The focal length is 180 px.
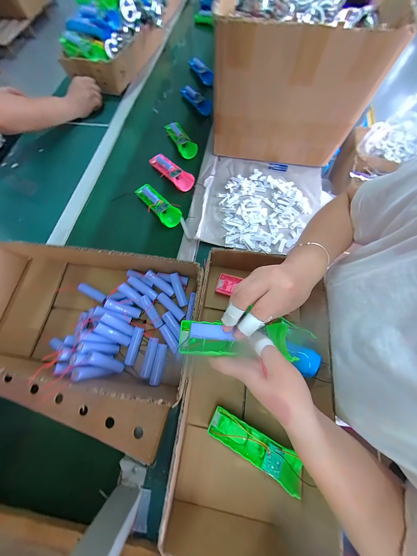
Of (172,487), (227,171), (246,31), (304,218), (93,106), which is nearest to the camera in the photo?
(172,487)

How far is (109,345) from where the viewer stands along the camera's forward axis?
32.5 cm

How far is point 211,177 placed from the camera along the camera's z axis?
1.683ft

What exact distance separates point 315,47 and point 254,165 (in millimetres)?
229

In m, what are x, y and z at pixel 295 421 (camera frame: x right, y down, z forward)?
(0.087, 0.144, 0.180)

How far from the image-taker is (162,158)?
1.673 ft

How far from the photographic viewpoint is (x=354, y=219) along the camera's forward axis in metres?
0.287

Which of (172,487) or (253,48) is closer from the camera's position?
(172,487)

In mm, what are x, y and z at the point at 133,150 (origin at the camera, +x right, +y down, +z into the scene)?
(-212, -358, 506)

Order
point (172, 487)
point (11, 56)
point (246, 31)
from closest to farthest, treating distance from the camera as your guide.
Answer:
point (172, 487)
point (246, 31)
point (11, 56)

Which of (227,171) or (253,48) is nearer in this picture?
(253,48)

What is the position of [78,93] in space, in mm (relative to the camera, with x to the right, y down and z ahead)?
(-408, -580, 564)

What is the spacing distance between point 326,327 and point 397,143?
40.20 inches

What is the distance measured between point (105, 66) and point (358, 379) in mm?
1021

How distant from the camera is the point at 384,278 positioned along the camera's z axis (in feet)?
0.695

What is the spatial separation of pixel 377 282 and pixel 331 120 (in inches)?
16.93

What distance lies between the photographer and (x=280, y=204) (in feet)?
1.556

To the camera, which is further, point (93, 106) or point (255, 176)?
point (93, 106)

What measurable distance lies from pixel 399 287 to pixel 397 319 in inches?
1.35

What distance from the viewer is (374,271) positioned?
0.226 meters

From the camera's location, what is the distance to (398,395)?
0.578 feet

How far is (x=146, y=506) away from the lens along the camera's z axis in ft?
0.945

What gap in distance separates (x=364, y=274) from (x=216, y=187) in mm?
407
